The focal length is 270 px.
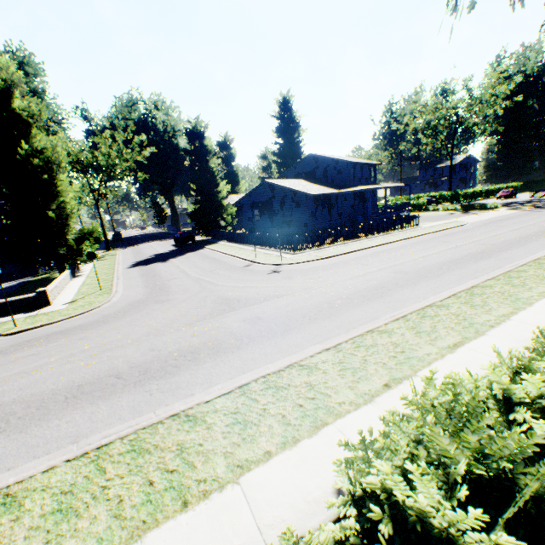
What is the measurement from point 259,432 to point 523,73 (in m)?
108

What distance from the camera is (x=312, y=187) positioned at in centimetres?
3200

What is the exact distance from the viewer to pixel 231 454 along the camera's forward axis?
170 inches

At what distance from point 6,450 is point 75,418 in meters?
1.07

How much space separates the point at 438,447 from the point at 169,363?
21.2ft

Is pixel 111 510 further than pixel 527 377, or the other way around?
pixel 111 510

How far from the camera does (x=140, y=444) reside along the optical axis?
4.71 metres

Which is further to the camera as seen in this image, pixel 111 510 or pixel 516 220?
pixel 516 220

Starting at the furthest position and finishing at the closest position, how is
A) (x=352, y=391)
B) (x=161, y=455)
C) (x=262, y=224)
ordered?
(x=262, y=224) → (x=352, y=391) → (x=161, y=455)

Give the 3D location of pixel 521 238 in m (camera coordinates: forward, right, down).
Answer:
(17.20, 15.72, -2.12)

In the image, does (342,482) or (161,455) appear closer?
(342,482)

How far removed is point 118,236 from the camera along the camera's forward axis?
56625mm

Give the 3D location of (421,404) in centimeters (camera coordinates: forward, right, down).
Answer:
(353, 192, 171)

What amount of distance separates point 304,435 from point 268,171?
69620 millimetres

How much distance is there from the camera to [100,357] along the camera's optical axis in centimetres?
819

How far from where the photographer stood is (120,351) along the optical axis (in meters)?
8.42

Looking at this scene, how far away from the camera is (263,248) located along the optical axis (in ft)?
81.8

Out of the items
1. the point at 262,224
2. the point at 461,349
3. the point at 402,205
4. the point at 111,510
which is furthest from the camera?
the point at 402,205

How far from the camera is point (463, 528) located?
7.23 feet

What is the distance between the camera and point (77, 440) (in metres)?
5.12

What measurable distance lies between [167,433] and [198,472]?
3.73 ft

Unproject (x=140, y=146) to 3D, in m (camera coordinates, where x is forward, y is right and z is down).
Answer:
(56.91, -27.65, -26.41)

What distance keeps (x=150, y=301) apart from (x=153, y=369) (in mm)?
6659
